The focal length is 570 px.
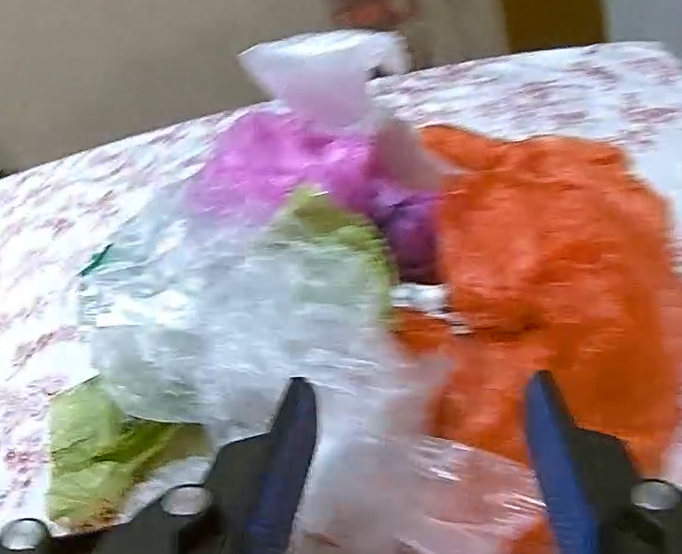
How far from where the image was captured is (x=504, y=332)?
7.74 inches

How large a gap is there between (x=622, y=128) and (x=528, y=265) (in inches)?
8.32

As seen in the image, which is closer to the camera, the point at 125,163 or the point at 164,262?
the point at 164,262

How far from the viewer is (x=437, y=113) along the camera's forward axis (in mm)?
438

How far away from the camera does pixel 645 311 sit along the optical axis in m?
0.163

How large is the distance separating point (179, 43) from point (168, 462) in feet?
2.968

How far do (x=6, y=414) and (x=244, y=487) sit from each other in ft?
0.964

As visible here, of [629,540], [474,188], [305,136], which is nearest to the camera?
[629,540]

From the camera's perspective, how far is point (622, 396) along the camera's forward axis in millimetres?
161

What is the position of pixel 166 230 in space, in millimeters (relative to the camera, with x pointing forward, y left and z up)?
(217, 69, 17)

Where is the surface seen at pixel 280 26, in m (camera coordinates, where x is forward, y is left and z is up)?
(0.907, 0.112, 0.422)

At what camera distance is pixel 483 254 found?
21.6cm

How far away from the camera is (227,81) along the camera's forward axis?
98.9cm

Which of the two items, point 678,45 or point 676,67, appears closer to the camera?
point 676,67

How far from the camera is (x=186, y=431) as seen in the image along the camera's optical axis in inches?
9.70

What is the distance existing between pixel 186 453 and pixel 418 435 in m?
0.132

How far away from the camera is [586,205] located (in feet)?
0.670

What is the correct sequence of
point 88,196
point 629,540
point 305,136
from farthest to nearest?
point 88,196, point 305,136, point 629,540

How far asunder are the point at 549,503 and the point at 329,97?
248mm

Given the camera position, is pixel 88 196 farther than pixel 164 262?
Yes

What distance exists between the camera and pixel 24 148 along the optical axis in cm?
117.3

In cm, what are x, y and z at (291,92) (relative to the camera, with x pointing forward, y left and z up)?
(31.0, 2.9, 10.3)

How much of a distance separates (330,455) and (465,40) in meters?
0.853
